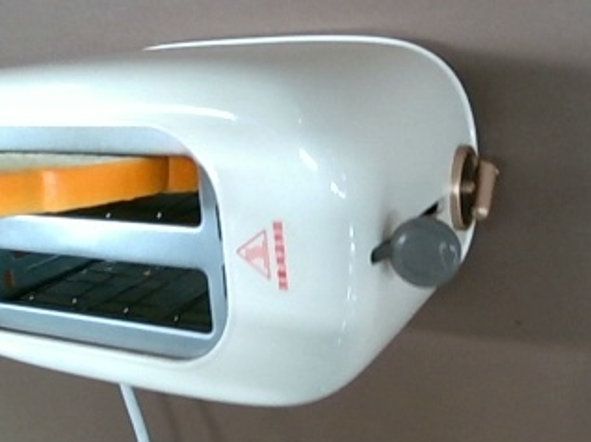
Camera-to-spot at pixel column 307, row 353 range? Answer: ~0.247 metres
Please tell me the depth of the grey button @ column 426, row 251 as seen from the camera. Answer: ~0.234 metres
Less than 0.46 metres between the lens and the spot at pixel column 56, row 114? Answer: yes
